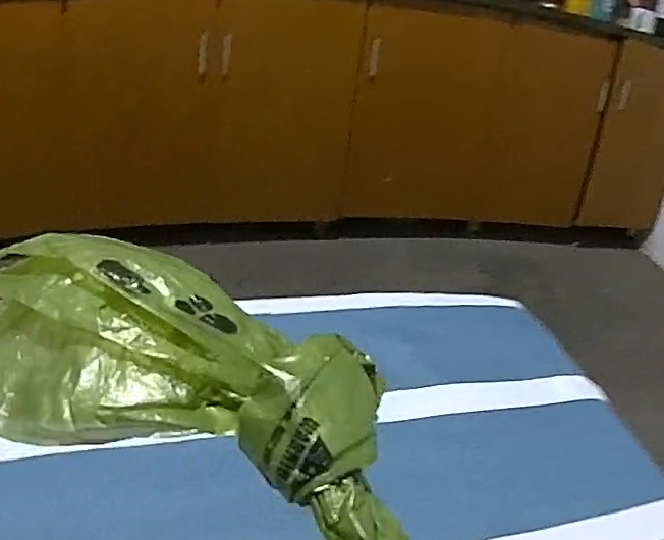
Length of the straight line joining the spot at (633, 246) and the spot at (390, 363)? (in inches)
80.6 in
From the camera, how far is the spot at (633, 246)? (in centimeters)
216.4 cm
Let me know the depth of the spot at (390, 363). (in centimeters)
43.5 cm
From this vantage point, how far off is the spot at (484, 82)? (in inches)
66.9 in
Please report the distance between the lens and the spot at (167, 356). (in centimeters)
12.0 cm
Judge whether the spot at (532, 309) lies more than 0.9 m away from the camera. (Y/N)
Y
